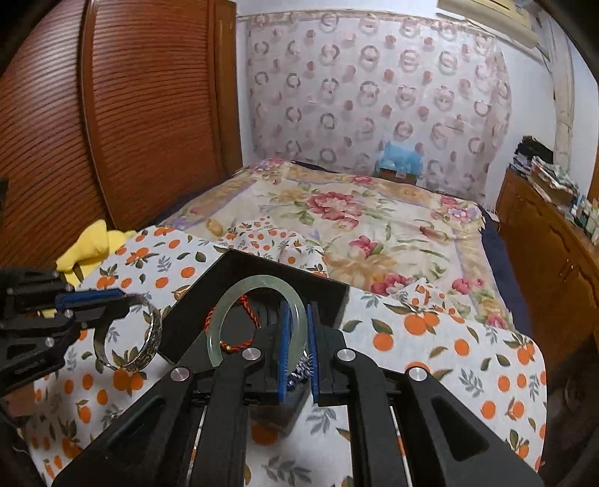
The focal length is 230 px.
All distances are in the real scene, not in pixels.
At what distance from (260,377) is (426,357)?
19.2cm

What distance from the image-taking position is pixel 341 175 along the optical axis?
1.28 metres

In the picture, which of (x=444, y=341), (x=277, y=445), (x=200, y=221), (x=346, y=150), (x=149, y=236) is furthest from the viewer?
(x=346, y=150)

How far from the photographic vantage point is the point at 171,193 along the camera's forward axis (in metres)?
0.95

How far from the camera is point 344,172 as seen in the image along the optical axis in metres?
1.95

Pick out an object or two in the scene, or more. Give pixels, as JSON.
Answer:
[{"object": "pale green jade bangle", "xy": [225, 318]}]

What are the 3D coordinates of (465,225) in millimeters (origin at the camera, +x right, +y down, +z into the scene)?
(812, -133, 905)

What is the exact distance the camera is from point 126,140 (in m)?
0.63

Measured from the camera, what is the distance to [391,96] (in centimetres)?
140.3

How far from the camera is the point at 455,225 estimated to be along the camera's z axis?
90.4 cm

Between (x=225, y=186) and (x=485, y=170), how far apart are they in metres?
1.95

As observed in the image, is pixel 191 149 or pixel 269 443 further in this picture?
pixel 191 149

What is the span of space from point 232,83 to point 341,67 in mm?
938

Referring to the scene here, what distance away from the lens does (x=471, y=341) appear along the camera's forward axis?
0.620 feet

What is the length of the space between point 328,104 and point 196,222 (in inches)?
60.08

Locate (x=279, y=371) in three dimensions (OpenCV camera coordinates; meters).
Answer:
(-0.007, 0.042, 0.074)

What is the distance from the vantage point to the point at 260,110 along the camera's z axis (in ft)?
6.06

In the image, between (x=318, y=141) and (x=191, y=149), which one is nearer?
(x=191, y=149)
